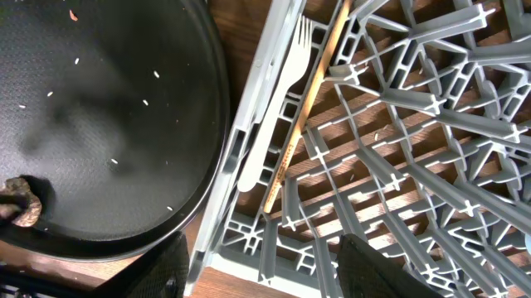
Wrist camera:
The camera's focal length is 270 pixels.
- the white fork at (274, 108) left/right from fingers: 0.9 centimeters right
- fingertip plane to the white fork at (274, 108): 15.9 centimeters
